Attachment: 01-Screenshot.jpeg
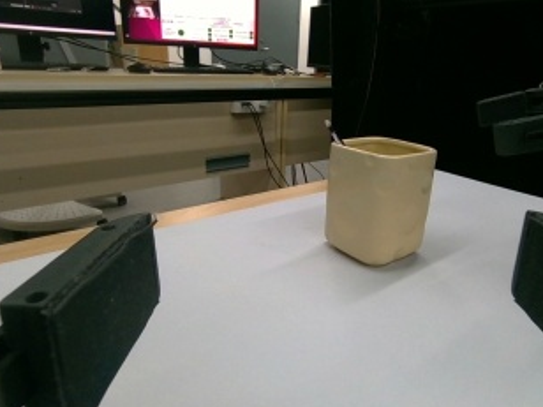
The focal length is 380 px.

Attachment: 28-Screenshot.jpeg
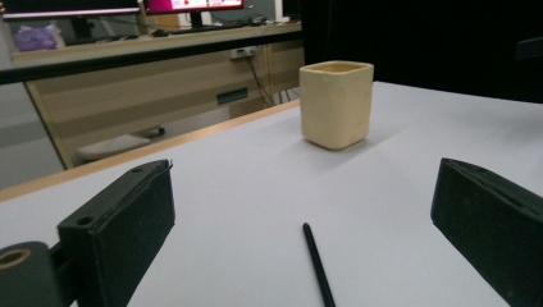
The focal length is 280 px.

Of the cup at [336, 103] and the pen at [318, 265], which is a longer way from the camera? The cup
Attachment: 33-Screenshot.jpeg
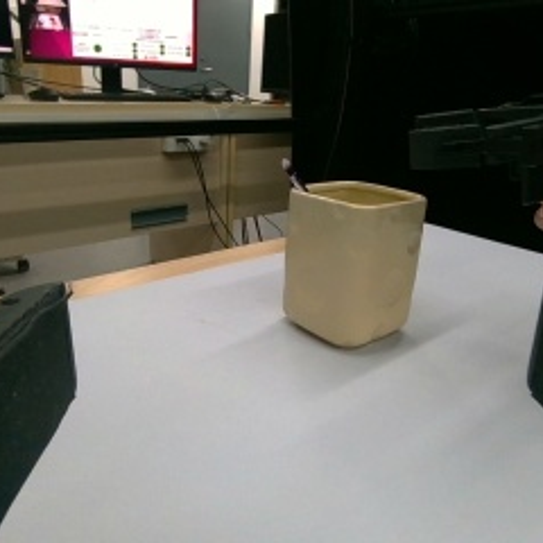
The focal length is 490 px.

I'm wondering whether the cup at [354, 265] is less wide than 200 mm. Yes
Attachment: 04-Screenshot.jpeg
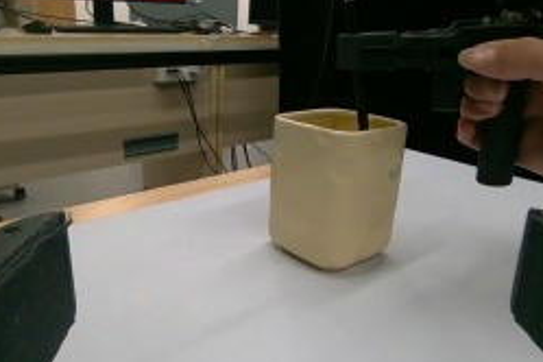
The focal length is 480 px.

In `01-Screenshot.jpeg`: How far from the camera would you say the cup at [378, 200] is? Roughly 337 mm
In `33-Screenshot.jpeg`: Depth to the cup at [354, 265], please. Roughly 335 mm
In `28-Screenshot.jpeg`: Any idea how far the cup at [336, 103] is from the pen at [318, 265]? Roughly 212 mm
